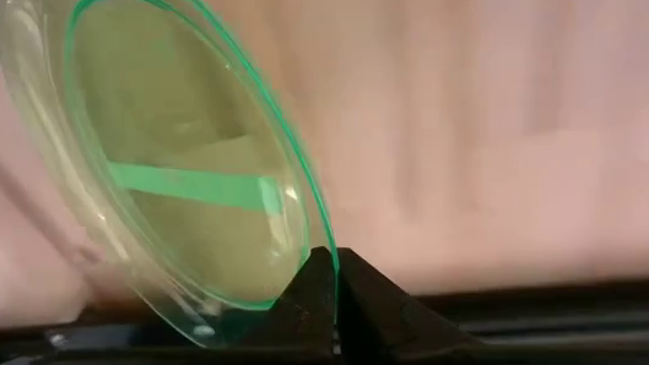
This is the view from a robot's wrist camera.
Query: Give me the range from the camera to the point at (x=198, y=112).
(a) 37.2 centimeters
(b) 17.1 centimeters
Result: b
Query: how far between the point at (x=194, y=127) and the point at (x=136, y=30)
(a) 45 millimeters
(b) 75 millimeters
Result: a
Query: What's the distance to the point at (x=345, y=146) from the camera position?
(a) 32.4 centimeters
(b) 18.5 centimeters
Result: b
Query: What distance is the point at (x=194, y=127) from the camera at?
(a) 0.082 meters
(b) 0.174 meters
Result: b
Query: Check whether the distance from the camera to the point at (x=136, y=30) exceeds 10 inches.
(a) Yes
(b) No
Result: b
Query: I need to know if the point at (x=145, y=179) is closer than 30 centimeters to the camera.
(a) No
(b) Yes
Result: b
